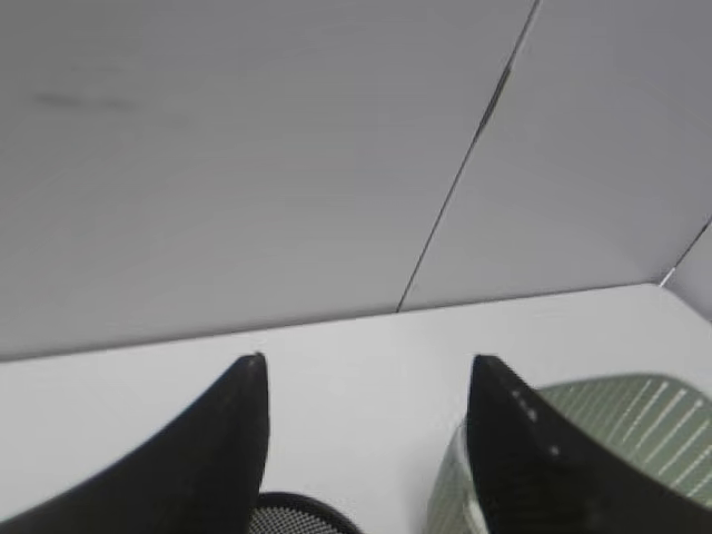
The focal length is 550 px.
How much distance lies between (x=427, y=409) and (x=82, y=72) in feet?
1.015

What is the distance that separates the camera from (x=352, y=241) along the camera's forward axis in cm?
41.5

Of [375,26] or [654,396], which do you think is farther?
[654,396]

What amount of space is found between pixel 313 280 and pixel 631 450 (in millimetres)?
254

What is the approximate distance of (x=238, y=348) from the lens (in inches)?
15.82

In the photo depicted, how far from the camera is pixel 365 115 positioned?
34.4 centimetres

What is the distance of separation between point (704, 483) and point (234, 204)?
34.1 cm

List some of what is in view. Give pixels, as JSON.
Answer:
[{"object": "pen holder", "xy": [295, 517]}]

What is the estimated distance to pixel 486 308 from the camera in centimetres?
53.1

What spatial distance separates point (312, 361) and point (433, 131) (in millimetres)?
190

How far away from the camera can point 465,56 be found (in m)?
0.347

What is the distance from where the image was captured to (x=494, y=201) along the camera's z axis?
45.0 cm

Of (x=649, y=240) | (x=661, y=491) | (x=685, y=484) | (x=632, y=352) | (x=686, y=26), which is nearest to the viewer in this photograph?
(x=661, y=491)

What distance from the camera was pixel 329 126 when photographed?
1.110 feet

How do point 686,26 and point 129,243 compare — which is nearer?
point 129,243

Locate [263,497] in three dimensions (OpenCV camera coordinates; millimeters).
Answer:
(-36, 98, 215)

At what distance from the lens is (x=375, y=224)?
41.3 centimetres

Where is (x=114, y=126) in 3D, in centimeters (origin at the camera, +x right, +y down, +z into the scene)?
(-12.4, -6.1, 28.2)
